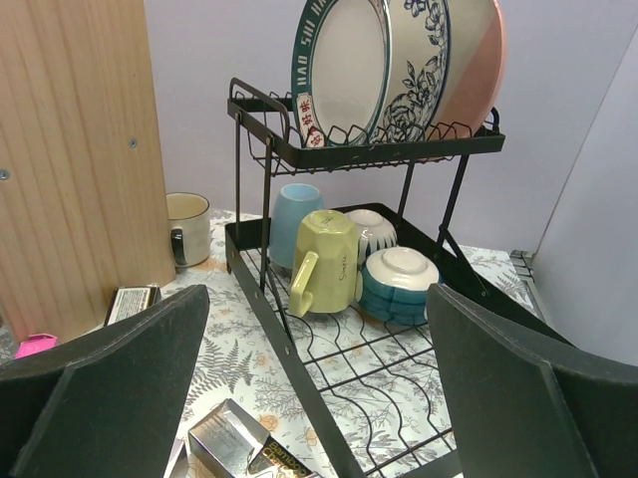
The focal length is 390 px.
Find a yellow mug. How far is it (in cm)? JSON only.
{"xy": [324, 273], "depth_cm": 45.6}
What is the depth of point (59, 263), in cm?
40.1
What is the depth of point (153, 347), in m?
0.100
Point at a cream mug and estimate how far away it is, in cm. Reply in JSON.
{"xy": [189, 209], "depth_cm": 59.0}
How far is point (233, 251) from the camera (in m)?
0.540
